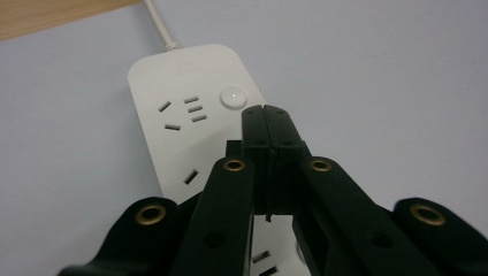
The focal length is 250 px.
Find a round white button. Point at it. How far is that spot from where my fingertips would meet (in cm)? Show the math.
Where the fingertips would meet: pixel (266, 142), depth ≈ 11.2 cm
Round white button: pixel (233, 97), depth ≈ 13.7 cm
Forward = object depth - fingertip depth = 13.7 - 11.2 = 2.5 cm
Right of the fingertips ≈ -1.6 cm
Down from the fingertips ≈ -2.4 cm
Straight-line distance = sqrt(forward^2 + right^2 + down^2) = sqrt(2.5^2 + (-1.6)^2 + (-2.4)^2) = 3.8 cm
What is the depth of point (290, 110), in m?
0.186
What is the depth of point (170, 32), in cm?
21.1
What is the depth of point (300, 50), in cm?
22.4
